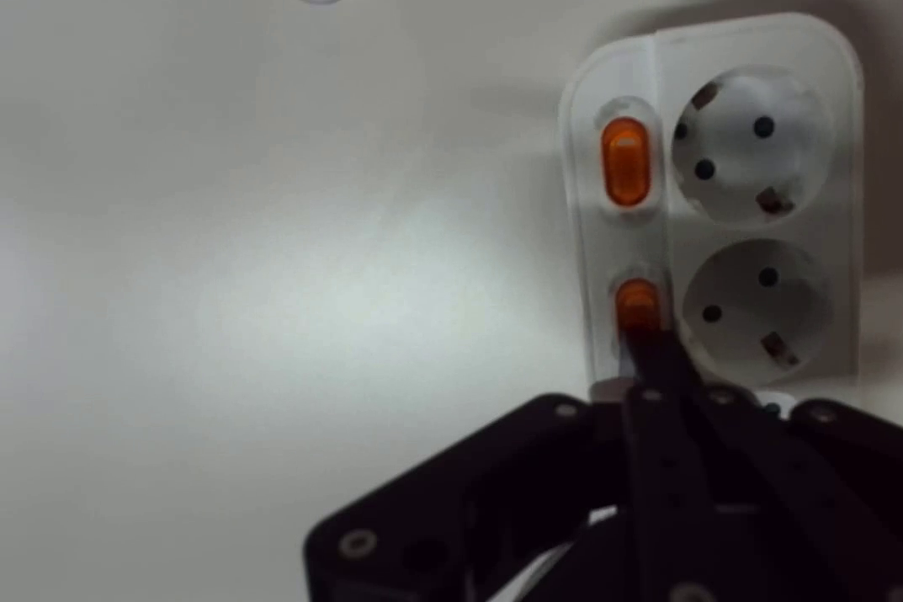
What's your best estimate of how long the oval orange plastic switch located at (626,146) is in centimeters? 2.2
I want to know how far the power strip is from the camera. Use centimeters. 16.5
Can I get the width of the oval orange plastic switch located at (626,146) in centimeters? 1.2
